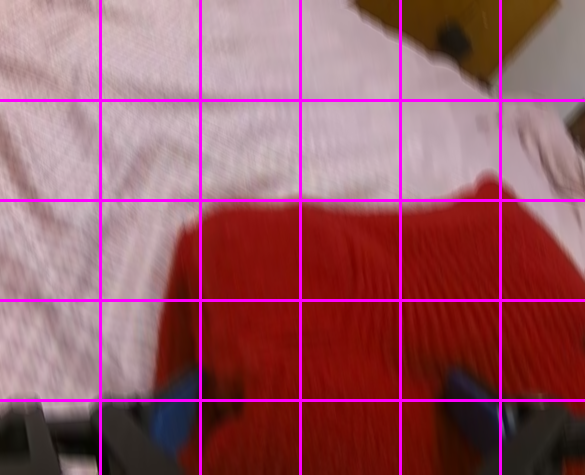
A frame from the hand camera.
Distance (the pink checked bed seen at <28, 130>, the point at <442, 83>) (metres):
1.205
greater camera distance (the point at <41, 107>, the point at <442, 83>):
point at <442, 83>
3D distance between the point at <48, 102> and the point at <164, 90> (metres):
0.108
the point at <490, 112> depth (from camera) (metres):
1.330
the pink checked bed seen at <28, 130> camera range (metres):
0.273
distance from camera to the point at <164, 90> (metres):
0.378
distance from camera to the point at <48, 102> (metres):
0.301
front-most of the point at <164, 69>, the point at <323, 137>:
point at <164, 69>
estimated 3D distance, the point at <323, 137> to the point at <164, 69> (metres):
0.192
